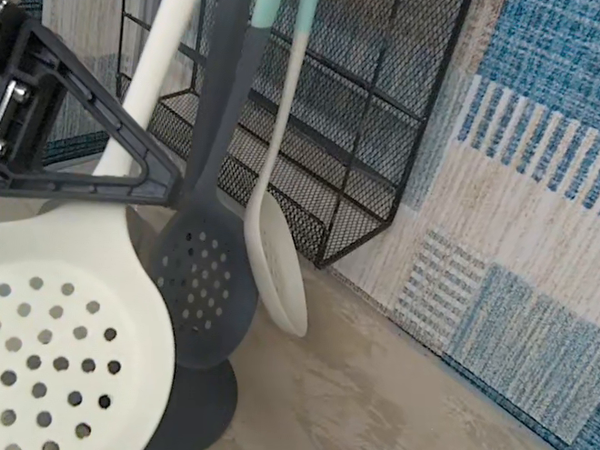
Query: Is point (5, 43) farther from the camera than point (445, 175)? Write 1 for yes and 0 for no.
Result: 0
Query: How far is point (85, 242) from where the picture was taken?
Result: 23.7 cm
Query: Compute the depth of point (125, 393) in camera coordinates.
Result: 22.9 cm
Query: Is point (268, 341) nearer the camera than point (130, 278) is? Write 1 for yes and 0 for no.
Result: 0
